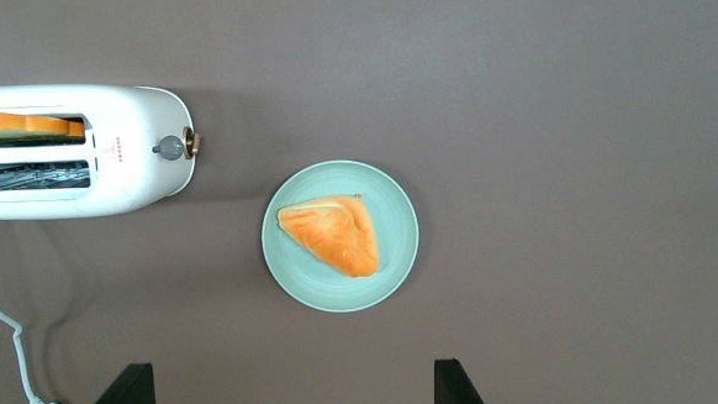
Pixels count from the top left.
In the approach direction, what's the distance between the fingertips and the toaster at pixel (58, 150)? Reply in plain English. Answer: The toaster at pixel (58, 150) is 12 inches ahead.
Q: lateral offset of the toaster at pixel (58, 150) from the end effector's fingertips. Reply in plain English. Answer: Close to 10 inches to the left.
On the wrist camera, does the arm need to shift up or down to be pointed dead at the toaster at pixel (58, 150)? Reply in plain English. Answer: Shift up.
